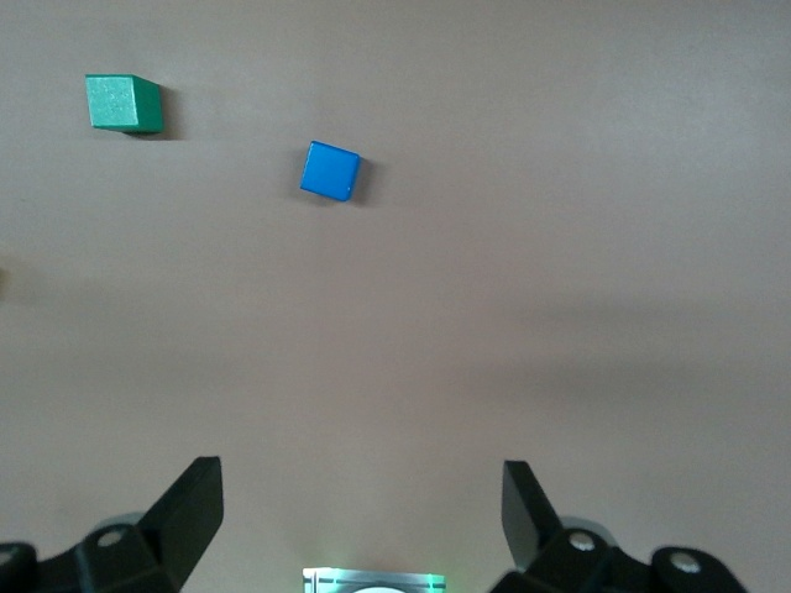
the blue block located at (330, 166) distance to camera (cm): 48.1
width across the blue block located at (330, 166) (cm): 5.2
